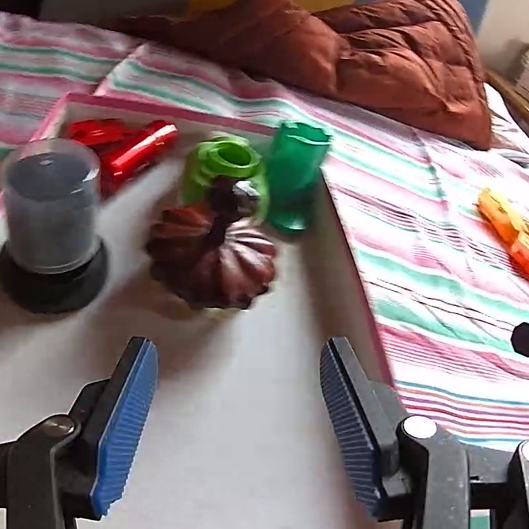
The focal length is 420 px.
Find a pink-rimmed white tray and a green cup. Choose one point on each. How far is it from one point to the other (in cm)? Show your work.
Pink-rimmed white tray: pixel (247, 416), depth ≈ 17.0 cm
Green cup: pixel (298, 174), depth ≈ 26.1 cm
Offset across the image ≈ 12.2 cm
Depth offset = 26.1 − 17.0 = 9.1 cm
Straight-line distance = √(offset across the image² + depth offset²) = √(12.2² + 9.1²) = 15.2 cm
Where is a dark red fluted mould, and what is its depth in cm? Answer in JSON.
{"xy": [213, 259], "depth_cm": 18.2}
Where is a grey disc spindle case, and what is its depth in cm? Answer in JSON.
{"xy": [50, 207], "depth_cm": 14.9}
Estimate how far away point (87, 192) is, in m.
0.159
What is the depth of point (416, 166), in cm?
42.0
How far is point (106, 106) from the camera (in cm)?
28.0
